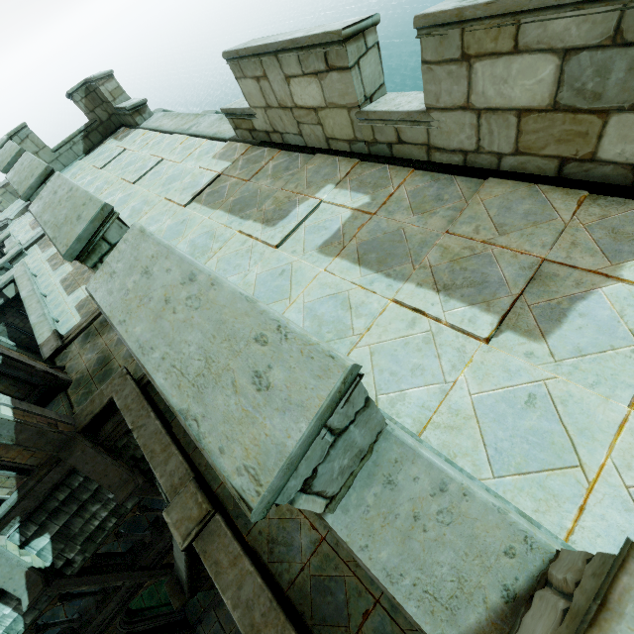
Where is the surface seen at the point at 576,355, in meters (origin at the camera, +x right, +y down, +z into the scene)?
(1.76, 0.26, 2.15)

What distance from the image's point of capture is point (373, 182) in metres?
3.98

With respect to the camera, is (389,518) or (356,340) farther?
(356,340)

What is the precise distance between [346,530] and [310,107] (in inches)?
189

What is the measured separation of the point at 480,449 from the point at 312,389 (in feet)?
4.90

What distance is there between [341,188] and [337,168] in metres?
0.46

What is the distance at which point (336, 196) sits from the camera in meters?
4.10

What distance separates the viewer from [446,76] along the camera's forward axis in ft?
9.56

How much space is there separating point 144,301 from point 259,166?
4.20 m

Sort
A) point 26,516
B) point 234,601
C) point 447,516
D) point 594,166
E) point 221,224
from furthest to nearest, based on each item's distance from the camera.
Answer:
1. point 26,516
2. point 234,601
3. point 221,224
4. point 594,166
5. point 447,516

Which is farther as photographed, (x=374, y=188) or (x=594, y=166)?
(x=374, y=188)

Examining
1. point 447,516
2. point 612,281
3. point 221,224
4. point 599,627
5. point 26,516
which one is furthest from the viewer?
point 26,516

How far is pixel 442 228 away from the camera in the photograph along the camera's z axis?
3.19 metres

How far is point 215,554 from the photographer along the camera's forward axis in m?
6.07

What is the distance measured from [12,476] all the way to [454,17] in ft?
42.5

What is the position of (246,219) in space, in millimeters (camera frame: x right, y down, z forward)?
(-1022, -1408, 4574)

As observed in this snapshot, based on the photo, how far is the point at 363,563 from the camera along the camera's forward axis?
60.7 inches

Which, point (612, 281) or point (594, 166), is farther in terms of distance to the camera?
point (594, 166)

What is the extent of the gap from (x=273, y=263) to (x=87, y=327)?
13102mm

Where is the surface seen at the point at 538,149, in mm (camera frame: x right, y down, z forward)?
(2003, -1519, 2867)

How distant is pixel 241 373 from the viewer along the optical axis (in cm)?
133

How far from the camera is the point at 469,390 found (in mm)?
2238

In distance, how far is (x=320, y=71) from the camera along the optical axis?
3.78 m
